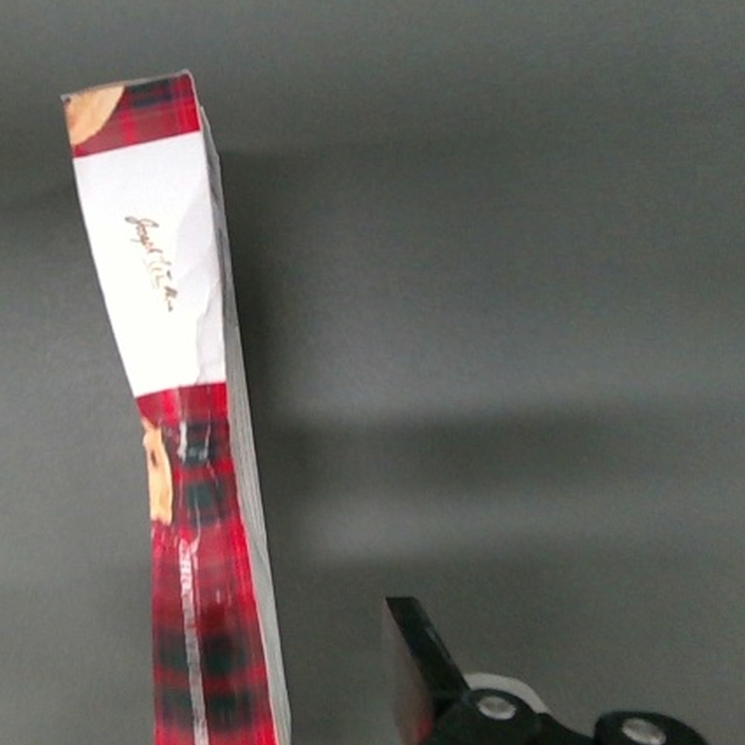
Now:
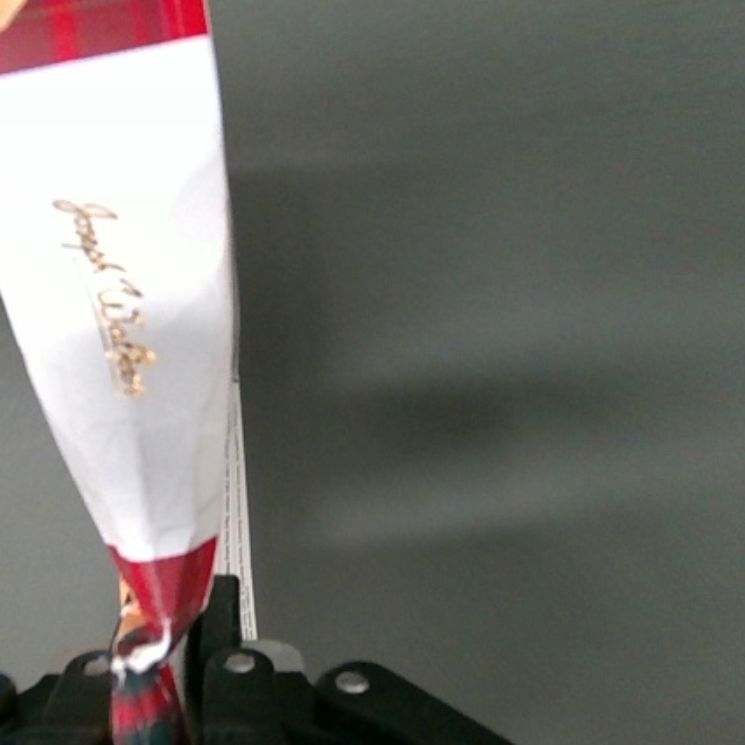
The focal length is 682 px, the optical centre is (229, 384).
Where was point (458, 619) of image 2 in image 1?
[416, 576]
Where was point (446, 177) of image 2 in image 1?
[450, 194]
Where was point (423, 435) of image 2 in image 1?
[405, 414]
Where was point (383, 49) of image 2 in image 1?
[409, 78]
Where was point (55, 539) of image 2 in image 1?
[75, 468]
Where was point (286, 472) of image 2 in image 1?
[283, 432]
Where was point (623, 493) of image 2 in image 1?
[570, 483]
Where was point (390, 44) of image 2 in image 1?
[416, 74]
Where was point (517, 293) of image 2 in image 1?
[500, 301]
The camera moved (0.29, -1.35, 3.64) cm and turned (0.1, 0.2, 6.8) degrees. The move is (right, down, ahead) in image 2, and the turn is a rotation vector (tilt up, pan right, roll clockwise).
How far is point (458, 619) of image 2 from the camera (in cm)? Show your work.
In image 1: (416, 576)
Lens distortion: small
Corrected for the turn = (416, 576) rotated by (-0.1, -0.2, -6.8) degrees = (435, 554)
Disparity in y = 554 − 619 = -65 px
Pixels from centre = 554 − 384 = 170 px
Depth = (focal length × move down − pixels from centre × move ahead) ÷ disparity = (682 × (-1.35) − 170 × 3.64) ÷ (-65) = (-920.7 − 618.8) ÷ (-65) = -1539.5 ÷ (-65) = 23.7 cm
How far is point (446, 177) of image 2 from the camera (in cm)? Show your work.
In image 1: (450, 194)
Lens distortion: small
Corrected for the turn = (450, 194) rotated by (-0.1, -0.2, -6.8) degrees = (423, 171)
Disparity in x = 423 − 446 = -23 px
Pixels from centre = 423 − 229 = 194 px
Depth = (focal length × move right − pixels from centre × move ahead) ÷ disparity = (682 × 0.29 − 194 × 3.64) ÷ (-23) = (197.78 − 706.16) ÷ (-23) = -508.38 ÷ (-23) = 22.1 cm
